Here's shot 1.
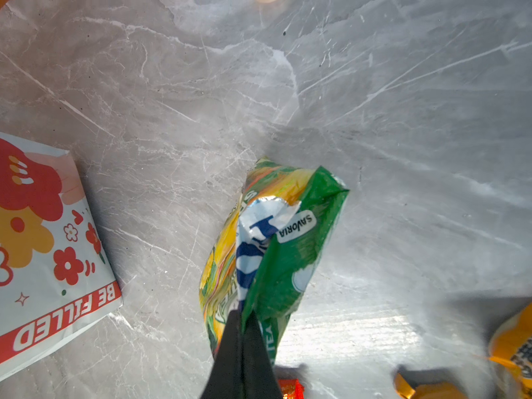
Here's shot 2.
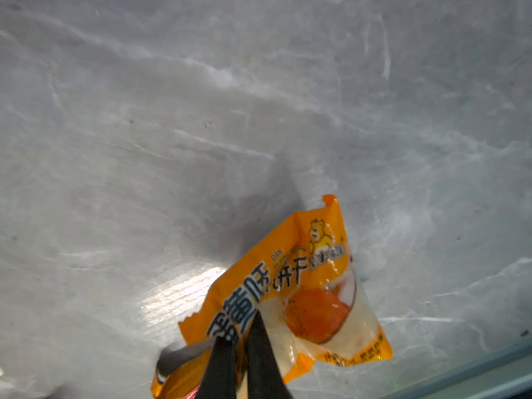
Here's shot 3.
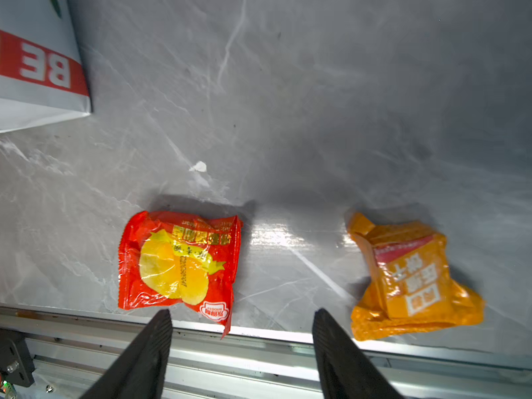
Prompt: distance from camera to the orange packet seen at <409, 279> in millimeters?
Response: 122mm

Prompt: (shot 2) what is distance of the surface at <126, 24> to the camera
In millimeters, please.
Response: 96mm

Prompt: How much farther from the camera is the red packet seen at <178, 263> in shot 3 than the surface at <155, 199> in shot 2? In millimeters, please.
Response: 34mm

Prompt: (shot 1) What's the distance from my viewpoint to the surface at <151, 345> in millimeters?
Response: 260mm

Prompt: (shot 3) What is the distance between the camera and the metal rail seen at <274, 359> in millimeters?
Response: 184mm

